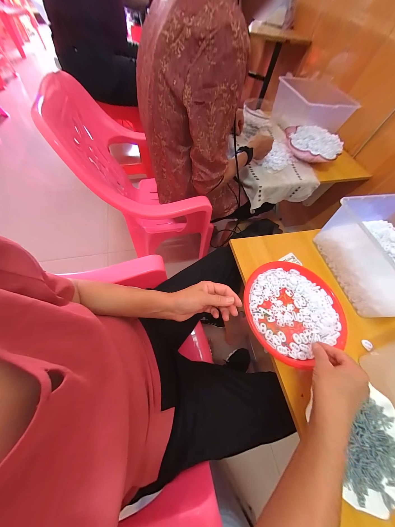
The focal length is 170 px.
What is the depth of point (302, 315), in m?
0.394
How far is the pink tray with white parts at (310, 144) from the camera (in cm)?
71.8
